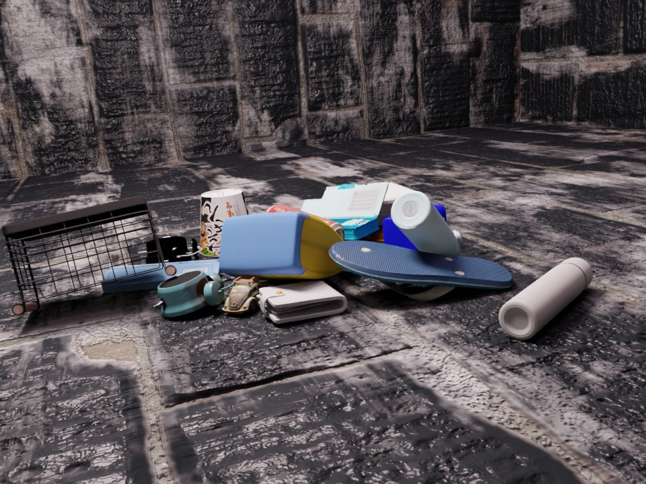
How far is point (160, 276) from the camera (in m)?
1.117
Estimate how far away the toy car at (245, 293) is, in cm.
96.5
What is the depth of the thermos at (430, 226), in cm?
102.3
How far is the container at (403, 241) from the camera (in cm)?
117.3
